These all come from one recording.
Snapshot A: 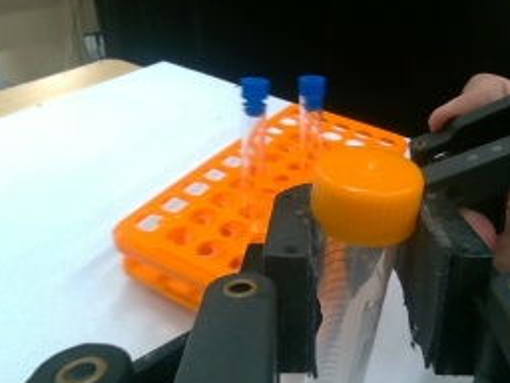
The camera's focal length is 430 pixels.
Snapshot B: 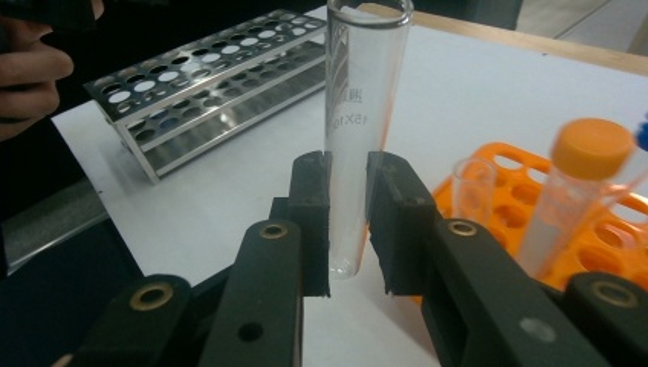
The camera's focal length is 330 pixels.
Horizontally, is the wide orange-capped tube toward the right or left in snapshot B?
right

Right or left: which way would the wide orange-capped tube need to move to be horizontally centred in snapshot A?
left

